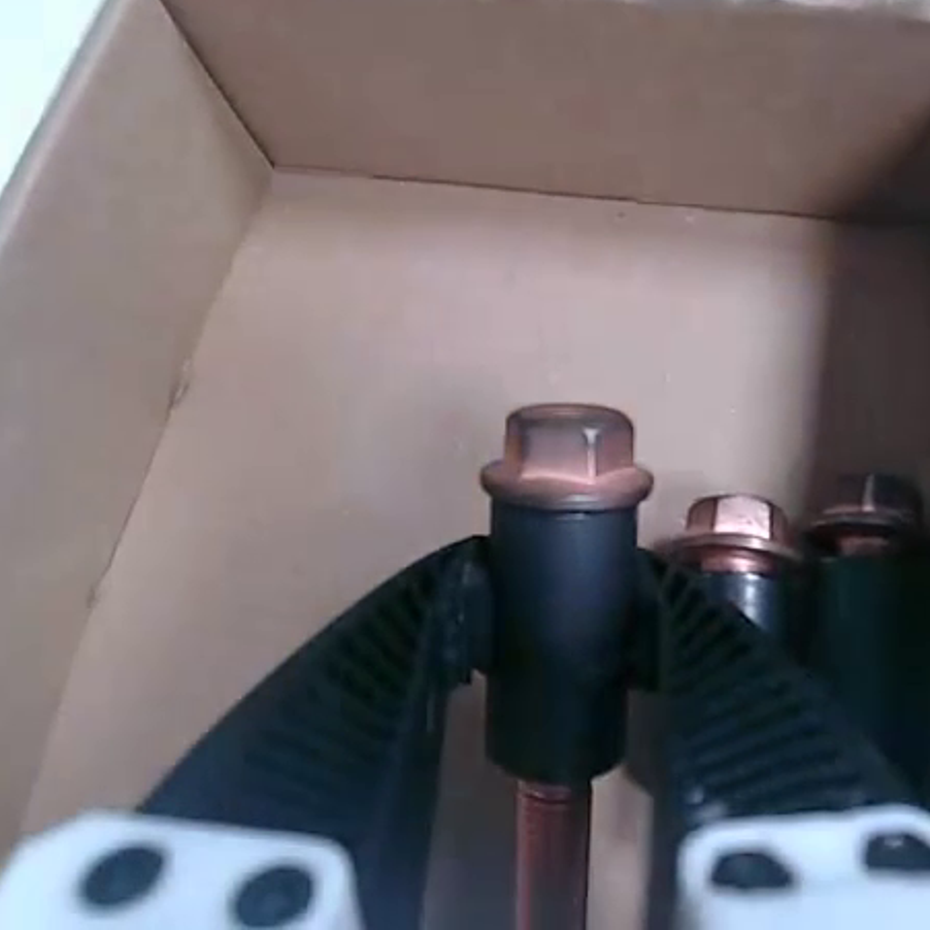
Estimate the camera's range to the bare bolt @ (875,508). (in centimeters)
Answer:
14.0 cm
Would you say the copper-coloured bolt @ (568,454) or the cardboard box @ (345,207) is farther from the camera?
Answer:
the cardboard box
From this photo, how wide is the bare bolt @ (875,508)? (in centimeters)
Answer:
1.5 cm
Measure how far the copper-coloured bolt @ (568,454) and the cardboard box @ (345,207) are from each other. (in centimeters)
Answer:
10.4 cm
